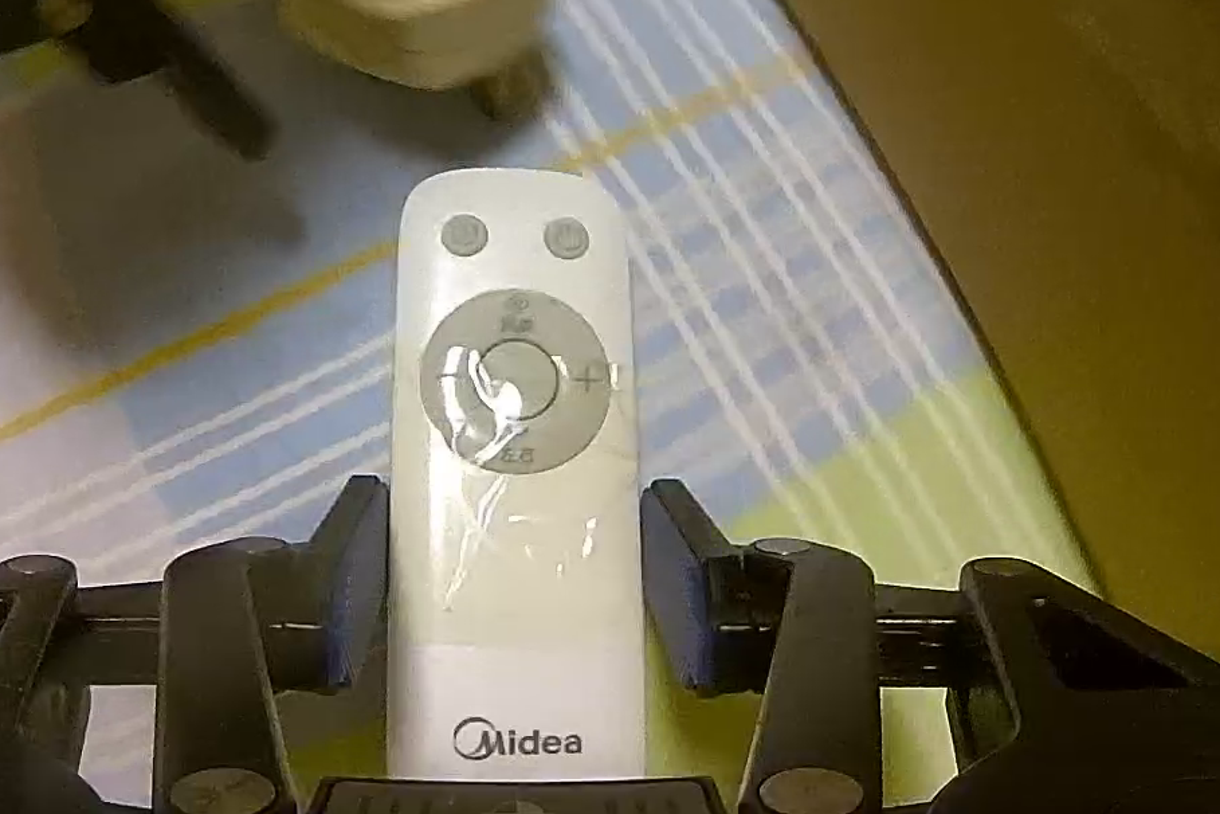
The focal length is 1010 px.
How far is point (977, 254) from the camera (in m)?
0.146
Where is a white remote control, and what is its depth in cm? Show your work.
Location: (514, 386)
Endpoints: (392, 474), (636, 474)
Apparent size = 636 − 392 = 244 px
Actual size ≈ 3.3 cm
Depth = focal length × actual size ÷ apparent size = 1010 × 3.3 ÷ 244 = 13.7 cm
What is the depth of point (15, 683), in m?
0.065
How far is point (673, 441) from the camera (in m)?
0.170
